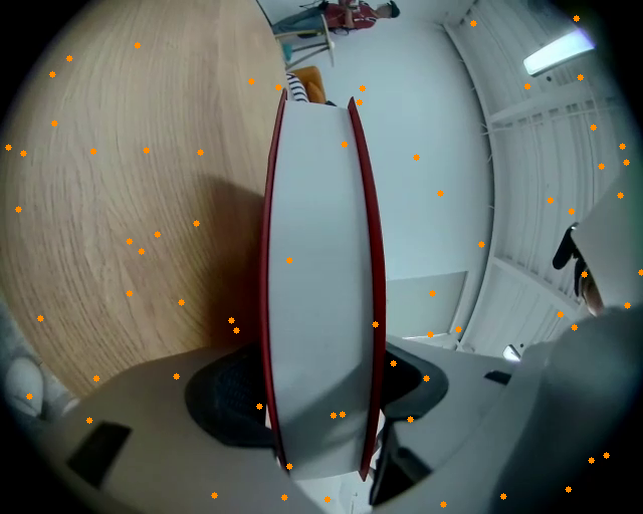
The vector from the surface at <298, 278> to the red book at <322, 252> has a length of 1.9 cm.
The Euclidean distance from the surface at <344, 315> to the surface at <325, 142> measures 11.2 cm.
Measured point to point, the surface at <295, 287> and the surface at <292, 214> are 4.1 cm apart.
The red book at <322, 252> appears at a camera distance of 8.1 cm.
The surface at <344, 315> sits 7.7 cm from the camera.
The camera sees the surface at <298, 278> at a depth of 8.0 cm.
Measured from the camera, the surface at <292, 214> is 8.4 cm away.
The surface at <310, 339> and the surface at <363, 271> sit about 4.6 cm from each other.
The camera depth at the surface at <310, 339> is 7.6 cm.
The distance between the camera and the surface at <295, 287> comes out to 8.0 cm.
